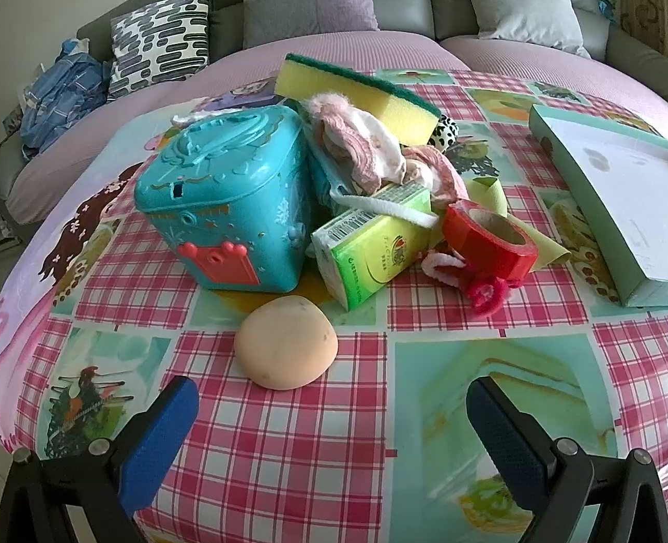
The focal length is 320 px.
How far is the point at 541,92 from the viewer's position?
357 millimetres

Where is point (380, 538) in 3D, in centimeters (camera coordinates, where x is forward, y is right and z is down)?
(9.1, 1.9, 10.4)

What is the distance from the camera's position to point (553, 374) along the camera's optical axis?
0.124 m

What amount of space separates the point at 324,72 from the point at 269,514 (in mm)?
226

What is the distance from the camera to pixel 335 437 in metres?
0.124

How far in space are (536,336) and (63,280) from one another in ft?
1.251

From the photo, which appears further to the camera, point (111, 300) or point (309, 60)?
point (111, 300)

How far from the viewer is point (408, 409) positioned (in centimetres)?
12.8

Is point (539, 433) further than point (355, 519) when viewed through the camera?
No

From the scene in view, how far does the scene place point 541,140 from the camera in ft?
0.809

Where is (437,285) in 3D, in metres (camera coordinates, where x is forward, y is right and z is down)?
(0.172, 0.058, 0.007)

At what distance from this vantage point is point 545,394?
118 millimetres

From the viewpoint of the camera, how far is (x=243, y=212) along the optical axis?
5.04 inches

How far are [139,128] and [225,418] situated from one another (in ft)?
1.767

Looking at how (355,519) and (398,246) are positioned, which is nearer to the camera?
(355,519)

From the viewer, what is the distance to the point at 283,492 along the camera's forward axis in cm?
10.9

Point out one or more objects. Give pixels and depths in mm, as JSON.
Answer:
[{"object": "teal case", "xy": [229, 202], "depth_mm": 122}]

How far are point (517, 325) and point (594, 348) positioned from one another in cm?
5.2
